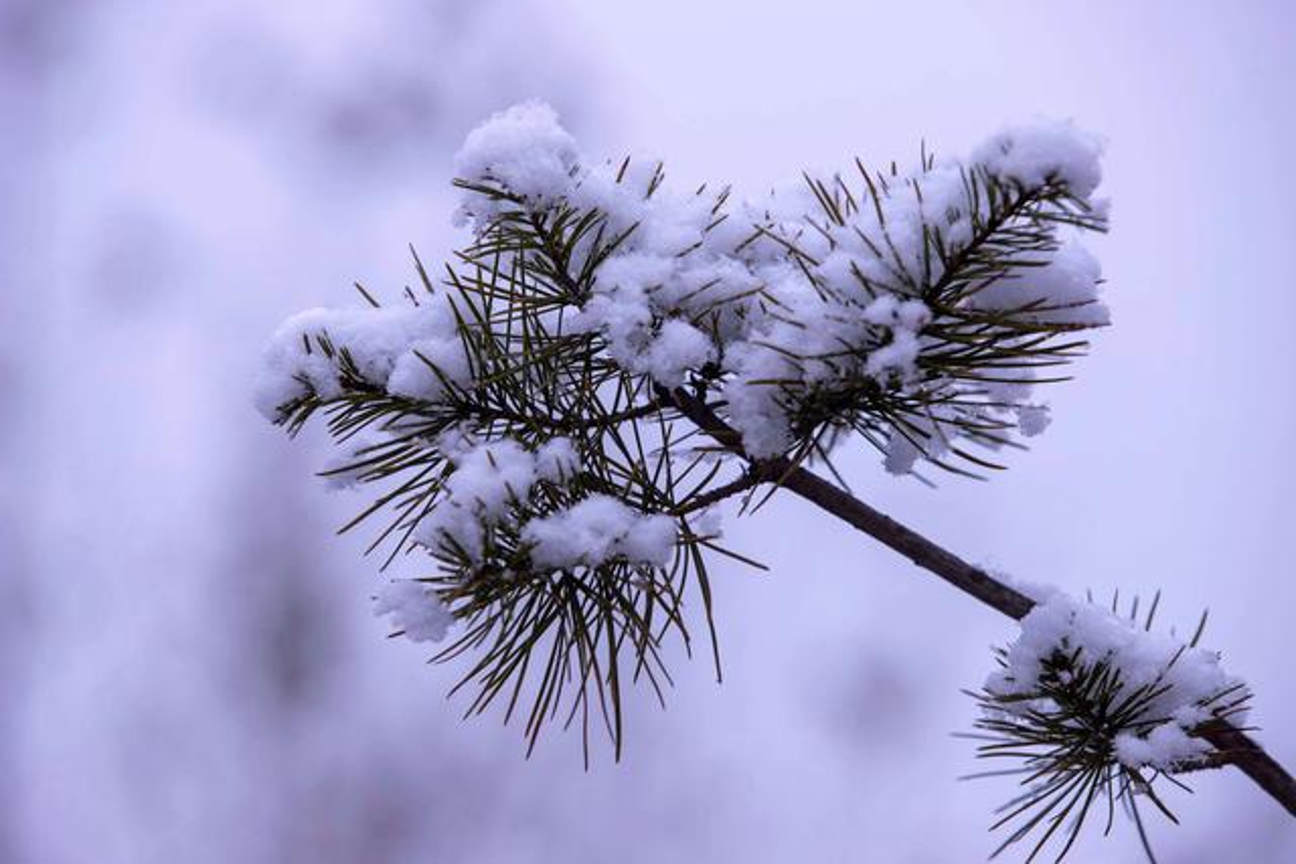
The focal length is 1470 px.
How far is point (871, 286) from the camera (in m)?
0.393
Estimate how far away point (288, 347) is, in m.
0.452
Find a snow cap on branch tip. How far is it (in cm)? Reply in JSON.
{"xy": [1043, 154], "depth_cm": 35.3}
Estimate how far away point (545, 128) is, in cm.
43.0
